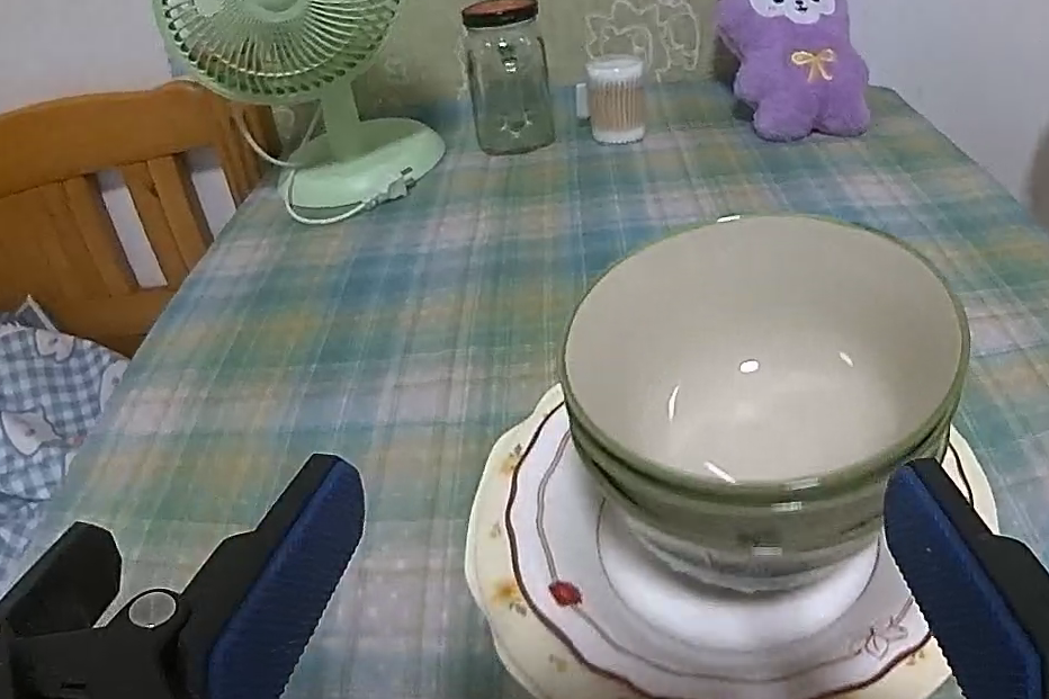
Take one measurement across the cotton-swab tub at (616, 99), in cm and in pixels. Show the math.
Real size ≈ 8.3 cm
Edges: (614, 57), (617, 143)
Size in the image = sqrt((617 - 614)^2 + (143 - 57)^2) = 86 px
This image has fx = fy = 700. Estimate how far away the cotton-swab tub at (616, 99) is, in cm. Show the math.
Depth = focal length * real size / size in the image = 700 * 8.3 / 86 = 67.6 cm
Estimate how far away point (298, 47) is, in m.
0.48
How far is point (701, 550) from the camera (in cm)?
18.1
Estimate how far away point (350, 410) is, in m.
0.37
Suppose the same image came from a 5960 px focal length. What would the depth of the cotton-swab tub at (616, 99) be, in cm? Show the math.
Depth = focal length * real size / size in the image = 5960 * 8.3 / 86 = 575.2 cm
